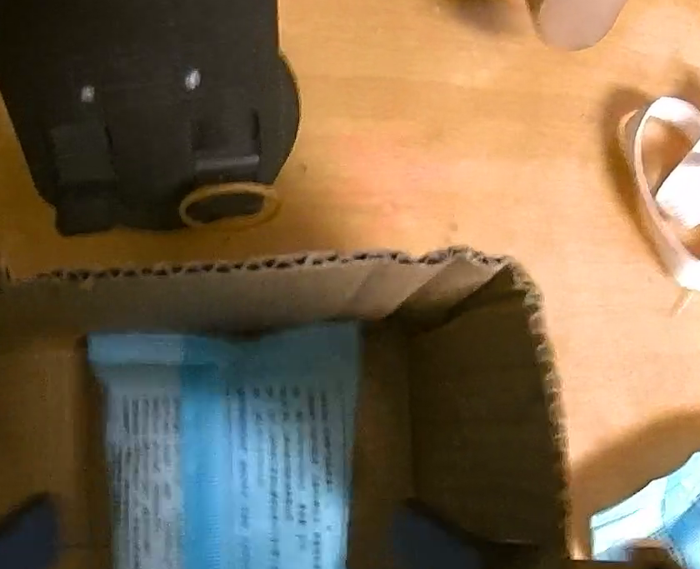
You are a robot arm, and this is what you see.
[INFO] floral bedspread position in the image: No floral bedspread visible.
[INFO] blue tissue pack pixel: (x=230, y=494)
